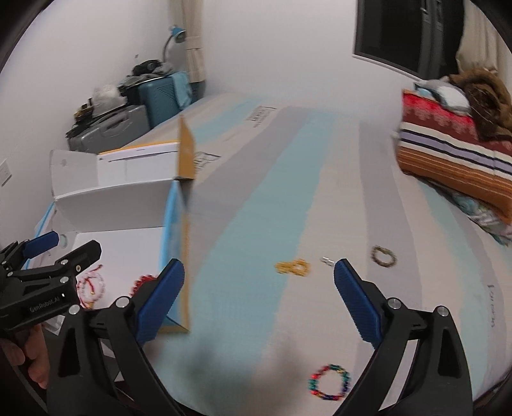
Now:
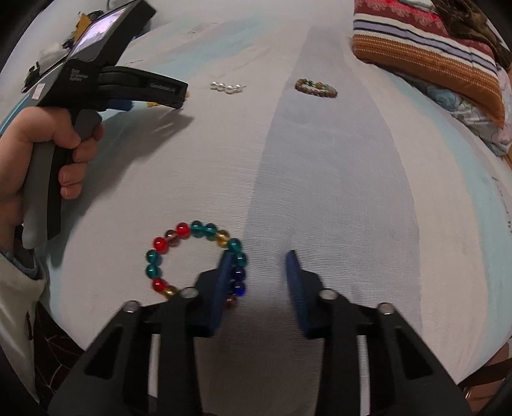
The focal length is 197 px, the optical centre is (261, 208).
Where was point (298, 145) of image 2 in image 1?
hidden
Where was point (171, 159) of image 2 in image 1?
[317, 335]
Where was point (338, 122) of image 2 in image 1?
[395, 294]
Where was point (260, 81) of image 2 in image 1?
[350, 251]
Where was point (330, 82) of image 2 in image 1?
[390, 240]
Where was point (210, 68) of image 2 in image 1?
[306, 219]
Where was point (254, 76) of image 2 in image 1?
[344, 243]
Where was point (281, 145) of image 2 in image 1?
hidden
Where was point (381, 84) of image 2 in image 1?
[420, 217]
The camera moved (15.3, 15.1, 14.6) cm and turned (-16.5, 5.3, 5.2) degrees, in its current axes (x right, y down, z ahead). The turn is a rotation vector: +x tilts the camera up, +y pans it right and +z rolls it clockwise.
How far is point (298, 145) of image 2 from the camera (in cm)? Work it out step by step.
In image 1: hidden, so can't triangulate
Depth: about 17.1 cm
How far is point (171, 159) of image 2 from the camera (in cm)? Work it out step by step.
In image 1: (317, 335)
Lens distortion: too large to triangulate
Depth: about 15.5 cm
